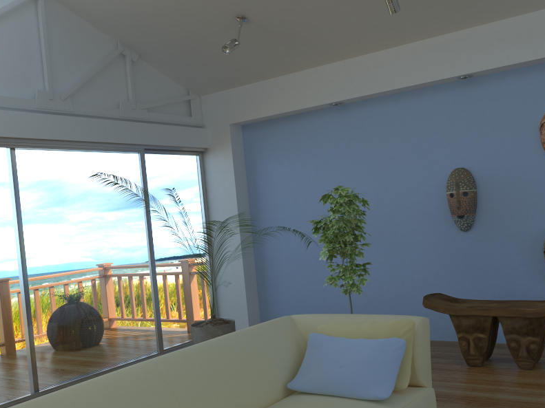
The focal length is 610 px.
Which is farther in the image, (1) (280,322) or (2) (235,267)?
(2) (235,267)

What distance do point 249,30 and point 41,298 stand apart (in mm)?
2773

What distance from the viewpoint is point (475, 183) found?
199 inches

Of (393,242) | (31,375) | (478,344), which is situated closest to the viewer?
(478,344)

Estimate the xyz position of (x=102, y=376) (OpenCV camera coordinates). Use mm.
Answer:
(-674, 685, 2411)

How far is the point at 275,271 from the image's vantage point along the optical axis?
20.5ft

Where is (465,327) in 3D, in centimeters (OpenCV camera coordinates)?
(140, 90, 440)

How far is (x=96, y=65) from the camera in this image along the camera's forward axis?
546 cm

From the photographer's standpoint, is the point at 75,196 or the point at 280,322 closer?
the point at 280,322

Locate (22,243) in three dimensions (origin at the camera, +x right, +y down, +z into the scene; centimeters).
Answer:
(-191, 30, 469)

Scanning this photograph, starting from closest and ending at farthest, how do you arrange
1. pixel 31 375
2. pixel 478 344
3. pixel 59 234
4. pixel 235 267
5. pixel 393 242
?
pixel 478 344 → pixel 31 375 → pixel 59 234 → pixel 393 242 → pixel 235 267

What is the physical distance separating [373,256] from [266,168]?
1469 millimetres

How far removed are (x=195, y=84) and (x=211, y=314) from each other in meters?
2.42

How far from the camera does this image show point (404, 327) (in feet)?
9.57

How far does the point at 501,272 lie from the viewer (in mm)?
4954

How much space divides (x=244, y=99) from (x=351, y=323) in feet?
11.6

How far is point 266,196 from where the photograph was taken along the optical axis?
6.28 metres

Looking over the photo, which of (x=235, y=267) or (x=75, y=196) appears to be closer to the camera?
(x=75, y=196)

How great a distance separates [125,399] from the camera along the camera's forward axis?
232cm

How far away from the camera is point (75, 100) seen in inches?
206

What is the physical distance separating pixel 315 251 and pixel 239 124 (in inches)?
60.8

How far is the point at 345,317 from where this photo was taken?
3252 mm

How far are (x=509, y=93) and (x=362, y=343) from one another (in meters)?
2.88
